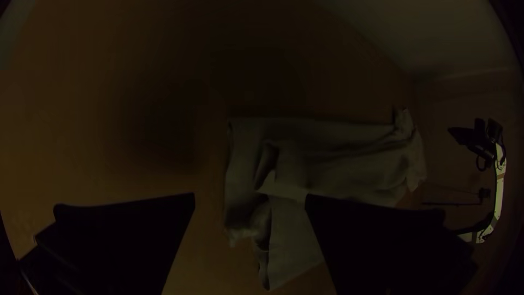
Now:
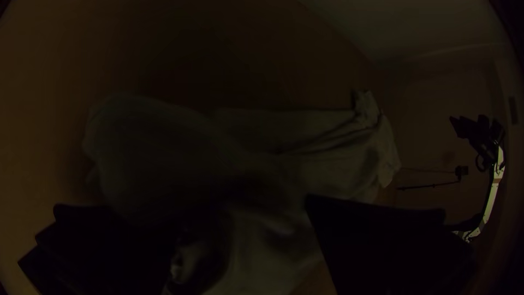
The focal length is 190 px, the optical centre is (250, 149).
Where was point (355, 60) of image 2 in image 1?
[396, 87]
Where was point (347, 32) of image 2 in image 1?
[390, 60]
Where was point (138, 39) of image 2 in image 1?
[281, 77]
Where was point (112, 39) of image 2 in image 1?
[267, 74]
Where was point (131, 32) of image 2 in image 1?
[277, 71]
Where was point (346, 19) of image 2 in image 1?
[390, 48]
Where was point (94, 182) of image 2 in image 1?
[268, 158]
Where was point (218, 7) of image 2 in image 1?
[315, 56]
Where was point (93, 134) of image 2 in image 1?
[269, 132]
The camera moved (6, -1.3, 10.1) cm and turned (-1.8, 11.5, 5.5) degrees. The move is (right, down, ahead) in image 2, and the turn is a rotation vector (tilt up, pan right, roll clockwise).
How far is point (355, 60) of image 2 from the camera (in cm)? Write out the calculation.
In image 1: (396, 87)
Lens distortion: too large to triangulate
Estimated depth ≈ 38.6 cm
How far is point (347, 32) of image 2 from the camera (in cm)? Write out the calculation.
In image 1: (390, 60)
Lens distortion: too large to triangulate
Estimated depth ≈ 40.3 cm
